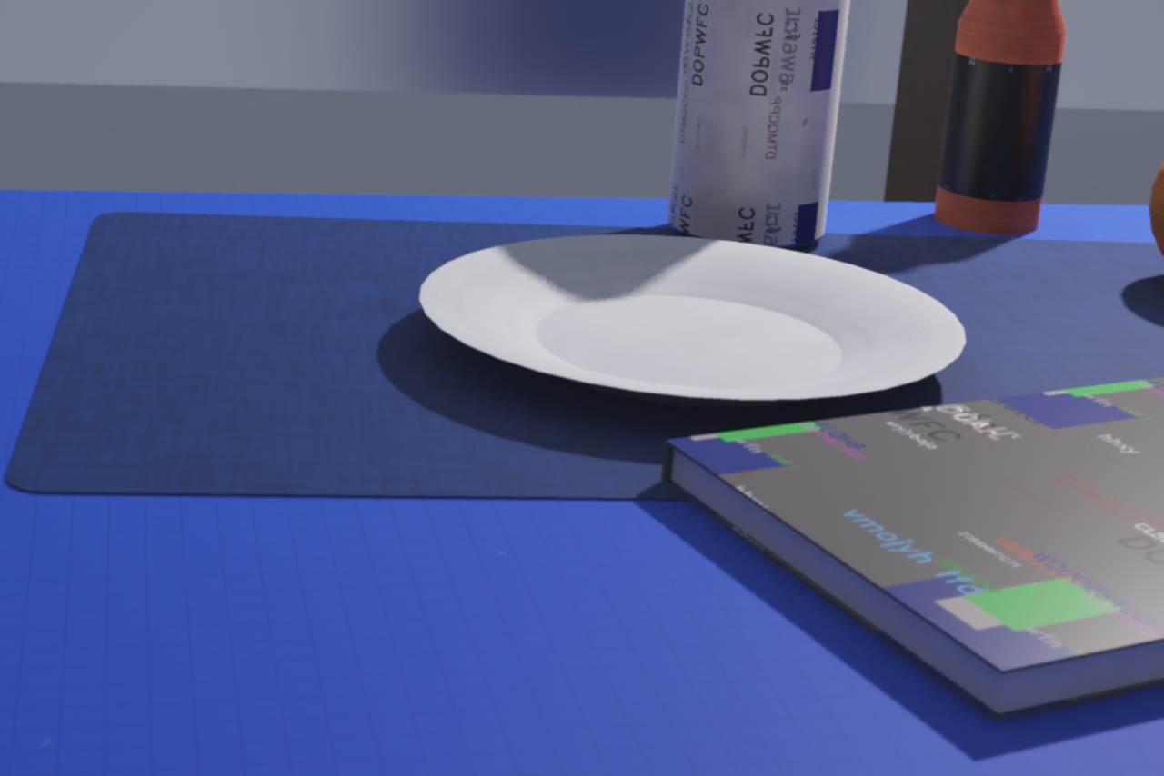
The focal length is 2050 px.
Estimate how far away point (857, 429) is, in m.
0.607
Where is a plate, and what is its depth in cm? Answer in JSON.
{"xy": [692, 319], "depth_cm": 73.1}
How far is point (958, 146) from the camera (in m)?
0.894
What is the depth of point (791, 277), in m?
0.764
